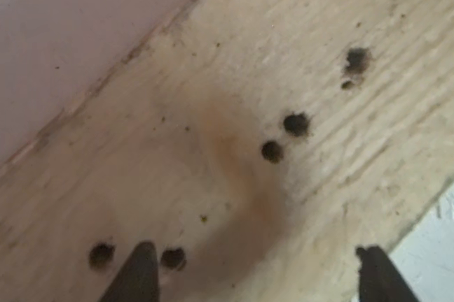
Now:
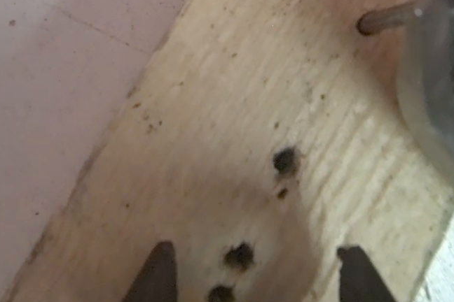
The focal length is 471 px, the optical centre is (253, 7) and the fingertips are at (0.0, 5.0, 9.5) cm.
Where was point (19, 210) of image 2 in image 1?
[40, 64]
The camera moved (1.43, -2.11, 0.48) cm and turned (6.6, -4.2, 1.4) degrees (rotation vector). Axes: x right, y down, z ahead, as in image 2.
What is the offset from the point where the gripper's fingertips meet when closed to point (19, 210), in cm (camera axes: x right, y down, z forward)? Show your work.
Same point in image 1: (40, 64)
Lens distortion: small, but non-square pixels can throw off triangulation
Depth by eye ≈ 13.2 cm
Right of the camera ≈ -6.6 cm
Down from the camera ≈ 5.4 cm
From the fingertips = (right, down, depth) − fingertips = (-6.6, 5.4, 13.2) − (0.0, 5.0, 9.5) = (-6.6, 0.4, 3.7) cm
Would closing now pinch that exact spot? no
